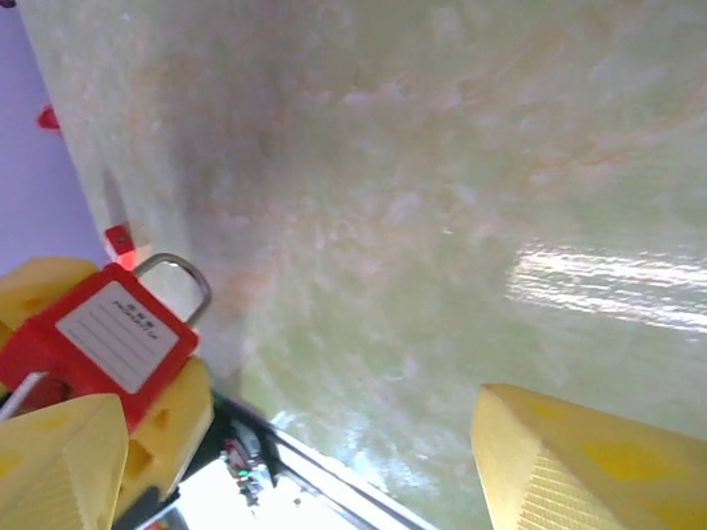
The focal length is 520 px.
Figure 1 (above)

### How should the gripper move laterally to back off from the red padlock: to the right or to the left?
right

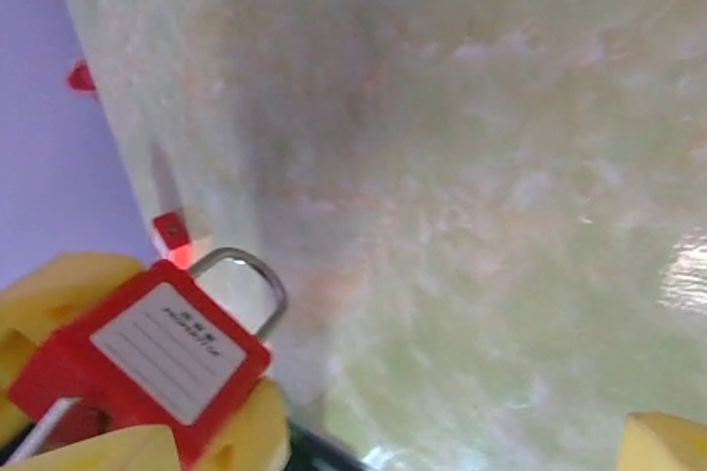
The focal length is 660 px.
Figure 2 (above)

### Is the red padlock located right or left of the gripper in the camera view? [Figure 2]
left

